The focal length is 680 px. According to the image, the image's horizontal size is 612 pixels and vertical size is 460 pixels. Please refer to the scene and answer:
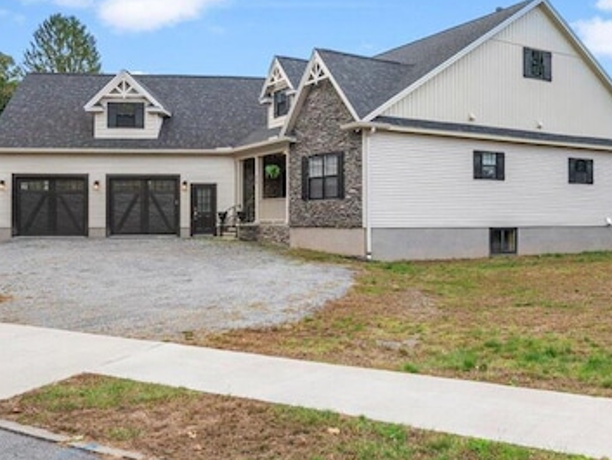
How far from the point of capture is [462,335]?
882 centimetres

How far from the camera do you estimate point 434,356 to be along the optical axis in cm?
765

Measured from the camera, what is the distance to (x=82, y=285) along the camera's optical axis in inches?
581

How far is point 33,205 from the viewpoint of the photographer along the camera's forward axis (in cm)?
2781

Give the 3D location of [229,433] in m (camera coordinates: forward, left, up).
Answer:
(5.37, 0.56, -1.54)

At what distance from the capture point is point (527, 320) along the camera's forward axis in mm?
9755

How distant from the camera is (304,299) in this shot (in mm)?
12410

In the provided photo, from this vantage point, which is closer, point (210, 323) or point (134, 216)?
point (210, 323)

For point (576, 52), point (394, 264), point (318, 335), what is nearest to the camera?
point (318, 335)

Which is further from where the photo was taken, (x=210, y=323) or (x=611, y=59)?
(x=611, y=59)

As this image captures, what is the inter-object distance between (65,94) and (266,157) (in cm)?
1042

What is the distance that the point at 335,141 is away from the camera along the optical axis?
20.0 metres

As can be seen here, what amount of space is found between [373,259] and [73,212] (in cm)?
1421

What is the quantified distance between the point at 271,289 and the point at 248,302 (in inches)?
59.3

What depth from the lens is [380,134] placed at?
1866 cm

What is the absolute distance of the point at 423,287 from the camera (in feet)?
46.7

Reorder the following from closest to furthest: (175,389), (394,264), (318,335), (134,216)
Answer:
(175,389)
(318,335)
(394,264)
(134,216)

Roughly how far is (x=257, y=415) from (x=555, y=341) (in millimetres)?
4236

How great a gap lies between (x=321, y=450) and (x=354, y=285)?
31.1 feet

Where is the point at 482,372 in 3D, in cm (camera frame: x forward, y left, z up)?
(683, -181, -146)

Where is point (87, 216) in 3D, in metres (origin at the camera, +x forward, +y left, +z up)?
(27.78, 8.32, 0.57)

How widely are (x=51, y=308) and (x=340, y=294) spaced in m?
4.99
